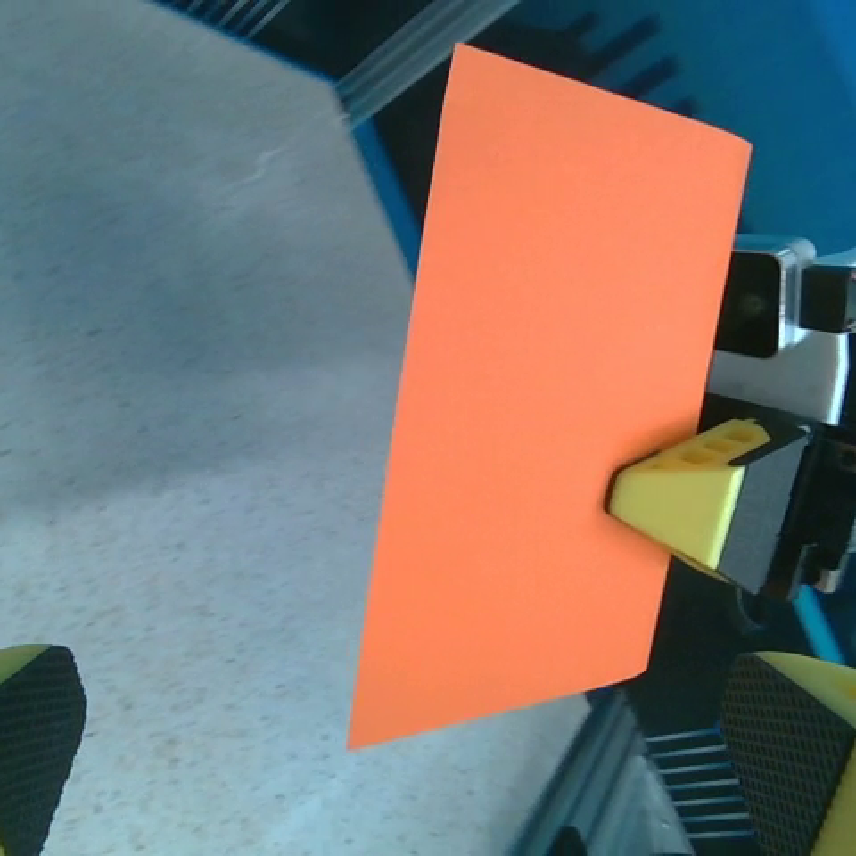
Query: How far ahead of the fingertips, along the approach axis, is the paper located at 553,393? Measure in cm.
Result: 11.9 centimeters
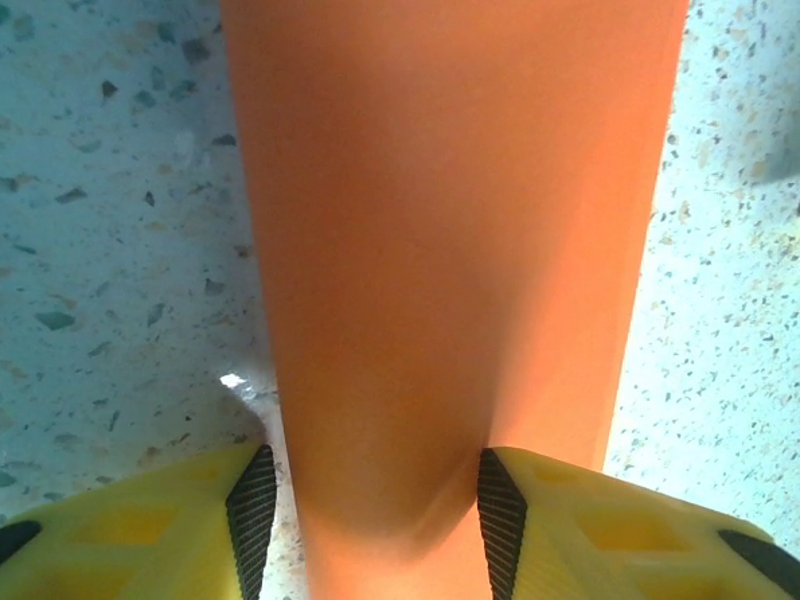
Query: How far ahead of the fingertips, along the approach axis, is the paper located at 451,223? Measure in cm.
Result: 1.3 centimeters
